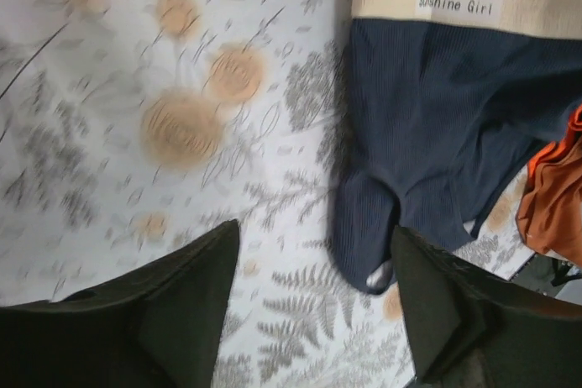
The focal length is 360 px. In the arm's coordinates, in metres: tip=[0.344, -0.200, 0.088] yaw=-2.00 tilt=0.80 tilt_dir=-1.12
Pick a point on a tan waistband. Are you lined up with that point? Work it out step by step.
Tan waistband: at (574, 12)
Going straight down, the gripper lands at: (245, 190)
Gap right in the picture: about 0.193 m
Gap up in the picture: about 0.104 m
Picture right, in the arm's axes = (cos(yaw), sin(yaw)) = (cos(-2.00), sin(-2.00)) = (-0.416, -0.909)
Picture up, in the arm's axes = (-sin(yaw), cos(yaw)) = (0.909, -0.416)
Move = gap right * picture right + gap up * picture up = 0.193 * (-0.416, -0.909) + 0.104 * (0.909, -0.416) = (0.014, -0.219) m
Target = tip + move = (0.344, -0.200) + (0.014, -0.219) = (0.358, -0.419) m
Distance to move = sqrt(0.014^2 + (-0.219)^2) = 0.219 m
Lined up (within 0.02 m)? 0.219 >= 0.02, so no
